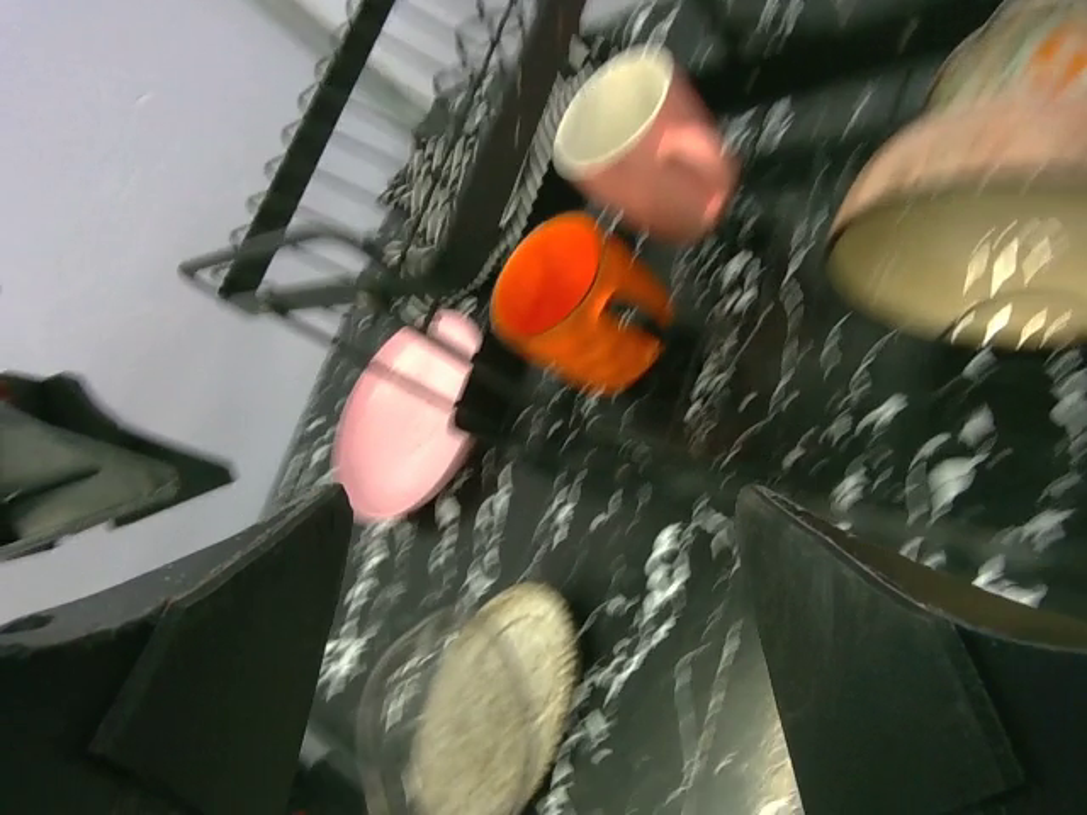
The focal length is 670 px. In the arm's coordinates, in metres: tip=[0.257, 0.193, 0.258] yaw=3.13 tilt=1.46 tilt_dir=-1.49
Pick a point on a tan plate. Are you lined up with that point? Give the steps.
Tan plate: at (500, 696)
Spot straight below the gripper: (894, 662)
Error right in the picture ≈ -0.246 m
Error up in the picture ≈ 0.010 m (measured parallel to the ground, though from here the point appears below the landing spot)
Picture right, in the arm's axes = (cos(yaw), sin(yaw)) = (cos(3.13), sin(3.13)) = (-1.000, 0.012)
Picture up, in the arm's axes = (-sin(yaw), cos(yaw)) = (-0.012, -1.000)
Move = error right × picture right + error up × picture up = -0.246 × (-1.000, 0.012) + 0.010 × (-0.012, -1.000) = (0.246, -0.013) m
New position = tip + move = (0.257, 0.193) + (0.246, -0.013) = (0.503, 0.180) m
Length of the move = √(0.246² + (-0.013)²) = 0.246 m
Lined up (within 0.02 m)? 0.246 ≥ 0.02, so no
